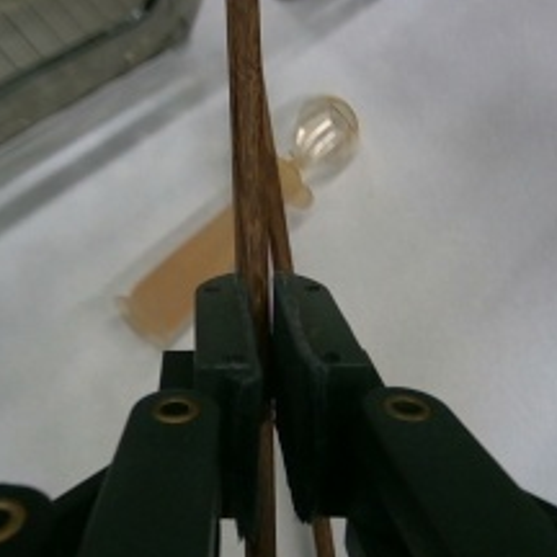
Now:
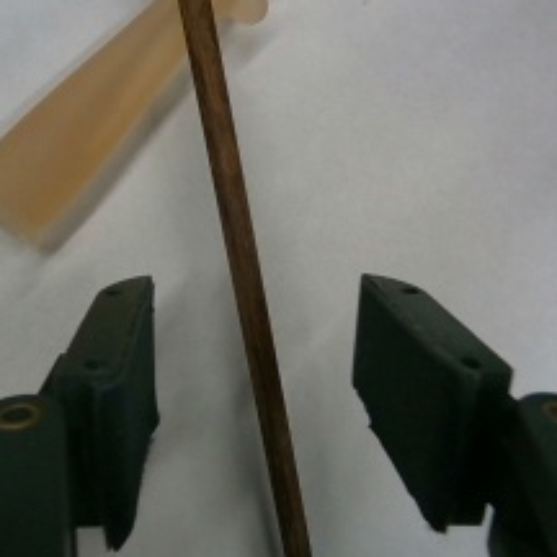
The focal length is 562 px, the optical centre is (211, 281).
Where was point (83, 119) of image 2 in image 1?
[198, 264]
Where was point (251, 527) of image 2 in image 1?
[293, 556]
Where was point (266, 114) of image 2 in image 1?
[306, 266]
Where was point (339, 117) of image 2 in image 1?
[353, 271]
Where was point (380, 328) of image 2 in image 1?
on the gripper
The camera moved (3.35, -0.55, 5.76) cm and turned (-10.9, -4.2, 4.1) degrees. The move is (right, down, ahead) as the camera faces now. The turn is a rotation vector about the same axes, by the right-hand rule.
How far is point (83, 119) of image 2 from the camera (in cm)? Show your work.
Match in image 1: (198, 264)
Lens distortion: small
With the camera's turn undone = (198, 264) rotated by (10.9, 4.2, -4.1) degrees = (234, 155)
Disparity in x = 234 − 83 = 151 px
Pixels from centre = 234 − 211 = 23 px
Depth = (focal length × move right − pixels from centre × move ahead) / disparity = (562 × 3.35 − 23 × 5.76) / 151 = (1882.7 − 132.48) / 151 = 1750.22 / 151 = 11.6 cm
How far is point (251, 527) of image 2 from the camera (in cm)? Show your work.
Match in image 1: (293, 556)
Lens distortion: small
With the camera's turn undone = (293, 556) rotated by (10.9, 4.2, -4.1) degrees = (343, 429)
Disparity in y = 429 − 527 = -98 px
Pixels from centre = 429 − 281 = 148 px
Depth = (focal length × move down − pixels from centre × move ahead) / disparity = (562 × (-0.55) − 148 × 5.76) / (-98) = (-309.1 − 852.48) / (-98) = -1161.58 / (-98) = 11.9 cm
